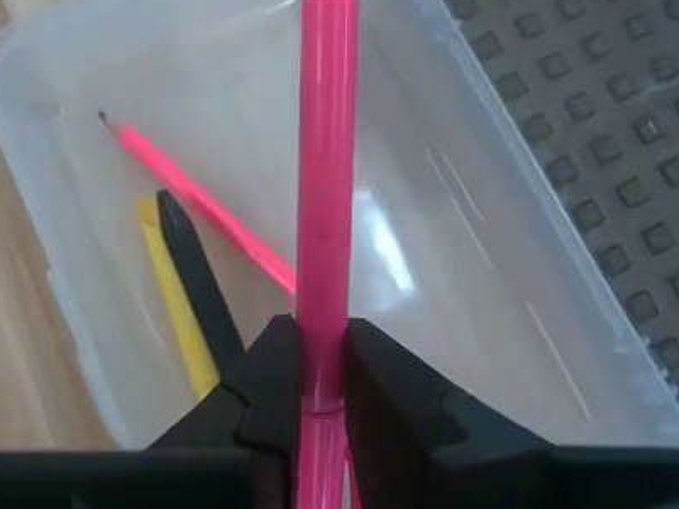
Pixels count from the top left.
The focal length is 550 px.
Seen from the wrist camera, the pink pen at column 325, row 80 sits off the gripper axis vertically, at 0.049 metres up.
